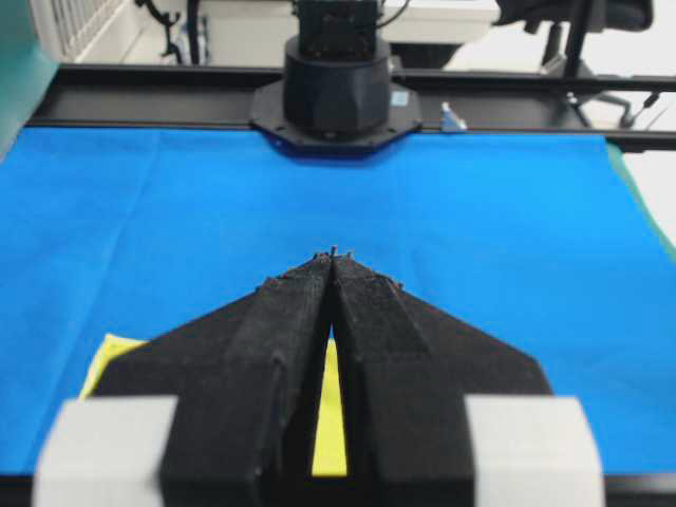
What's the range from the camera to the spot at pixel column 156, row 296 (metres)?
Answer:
0.547 metres
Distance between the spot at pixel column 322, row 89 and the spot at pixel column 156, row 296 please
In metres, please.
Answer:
0.280 metres
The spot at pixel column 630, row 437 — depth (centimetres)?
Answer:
44.6 centimetres
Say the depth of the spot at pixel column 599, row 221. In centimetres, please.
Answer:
64.3 centimetres
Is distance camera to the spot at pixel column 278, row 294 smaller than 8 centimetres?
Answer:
no
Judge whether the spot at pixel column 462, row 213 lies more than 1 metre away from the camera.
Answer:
no
